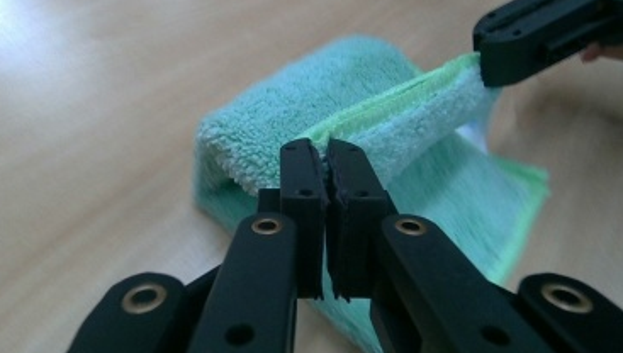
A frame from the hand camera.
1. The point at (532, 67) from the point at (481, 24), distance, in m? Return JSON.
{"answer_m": 0.026}
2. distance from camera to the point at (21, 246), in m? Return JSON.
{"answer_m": 0.140}
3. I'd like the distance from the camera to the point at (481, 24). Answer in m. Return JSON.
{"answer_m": 0.149}
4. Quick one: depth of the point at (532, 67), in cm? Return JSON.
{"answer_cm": 14.7}
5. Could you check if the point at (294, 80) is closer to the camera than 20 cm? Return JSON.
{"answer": true}
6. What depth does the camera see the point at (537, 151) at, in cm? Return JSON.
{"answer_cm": 21.4}
